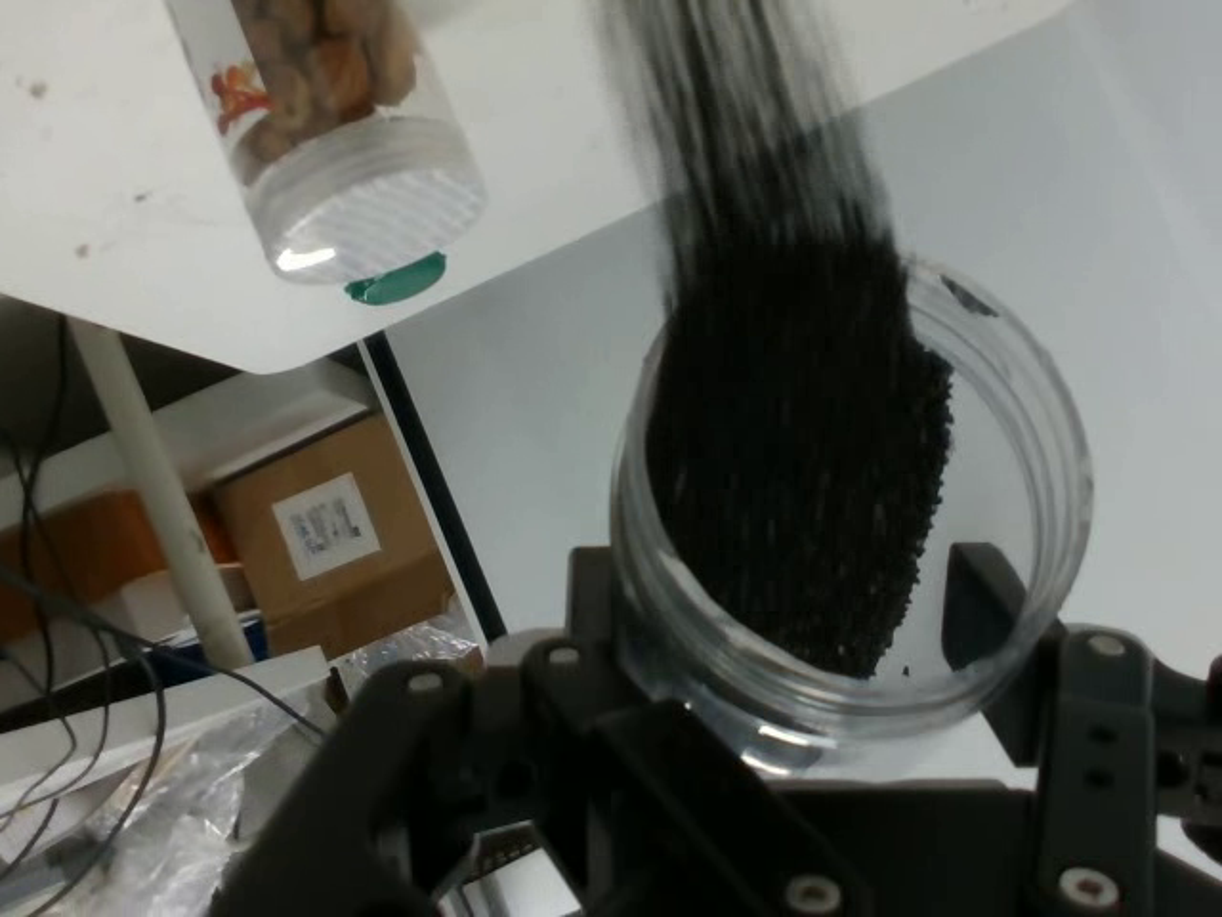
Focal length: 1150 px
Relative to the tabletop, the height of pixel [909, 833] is 27.5 cm.
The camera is 24.6 cm above the tabletop.
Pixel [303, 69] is 8.1 cm above the tabletop.
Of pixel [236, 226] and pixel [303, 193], pixel [236, 226] is lower.
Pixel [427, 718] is 24.7 cm above the tabletop.
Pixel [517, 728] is 25.3 cm above the tabletop.
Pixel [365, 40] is 7.7 cm above the tabletop.
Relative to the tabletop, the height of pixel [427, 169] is 11.8 cm.
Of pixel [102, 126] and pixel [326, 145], pixel [326, 145] is higher.
